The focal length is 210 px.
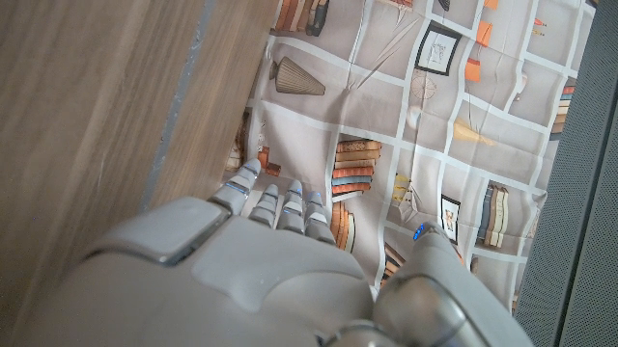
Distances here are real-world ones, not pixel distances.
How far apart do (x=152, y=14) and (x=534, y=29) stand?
894 mm

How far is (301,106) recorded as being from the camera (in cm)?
51.6

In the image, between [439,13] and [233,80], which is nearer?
[233,80]

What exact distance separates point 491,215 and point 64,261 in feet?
2.661

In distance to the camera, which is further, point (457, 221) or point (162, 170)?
point (457, 221)

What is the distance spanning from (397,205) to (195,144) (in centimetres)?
44.9

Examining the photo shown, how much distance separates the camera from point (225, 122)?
0.392 metres

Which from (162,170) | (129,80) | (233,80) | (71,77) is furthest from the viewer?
(233,80)

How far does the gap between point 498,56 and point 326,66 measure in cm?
47.6

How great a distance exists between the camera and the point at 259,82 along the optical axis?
0.485 meters

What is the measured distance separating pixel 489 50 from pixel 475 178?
32.0 cm

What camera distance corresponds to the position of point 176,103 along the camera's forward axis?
22.5 cm

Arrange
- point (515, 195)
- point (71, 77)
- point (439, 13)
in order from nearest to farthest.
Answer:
point (71, 77) → point (439, 13) → point (515, 195)

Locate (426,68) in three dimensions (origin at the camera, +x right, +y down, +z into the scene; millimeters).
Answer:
(296, -271, 559)

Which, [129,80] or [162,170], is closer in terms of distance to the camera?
[129,80]

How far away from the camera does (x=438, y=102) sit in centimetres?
54.7

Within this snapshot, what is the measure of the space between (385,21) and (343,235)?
1.639ft

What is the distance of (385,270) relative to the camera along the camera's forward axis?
550mm

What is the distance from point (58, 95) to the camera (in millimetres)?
117

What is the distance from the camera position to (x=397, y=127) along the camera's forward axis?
0.525m

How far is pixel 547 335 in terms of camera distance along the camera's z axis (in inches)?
39.02

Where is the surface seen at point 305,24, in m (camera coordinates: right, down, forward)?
(-0.017, -0.339, 0.502)

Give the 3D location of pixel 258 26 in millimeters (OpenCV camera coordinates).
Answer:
(-104, -273, 409)
